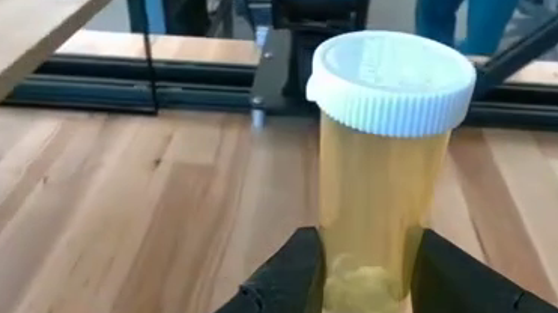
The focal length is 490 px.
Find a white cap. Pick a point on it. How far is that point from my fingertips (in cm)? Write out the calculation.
Where the fingertips would meet: pixel (375, 253), depth ≈ 11.0 cm
White cap: pixel (397, 101), depth ≈ 7.4 cm
Forward = object depth - fingertip depth = 7.4 - 11.0 = -3.6 cm
Right of the fingertips ≈ 0.0 cm
Down from the fingertips ≈ -2.9 cm
Distance = sqrt(forward^2 + right^2 + down^2) = sqrt((-3.6)^2 + 0.0^2 + (-2.9)^2) = 4.6 cm
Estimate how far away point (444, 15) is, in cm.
44.5
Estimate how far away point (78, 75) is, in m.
0.520
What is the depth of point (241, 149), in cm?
45.3
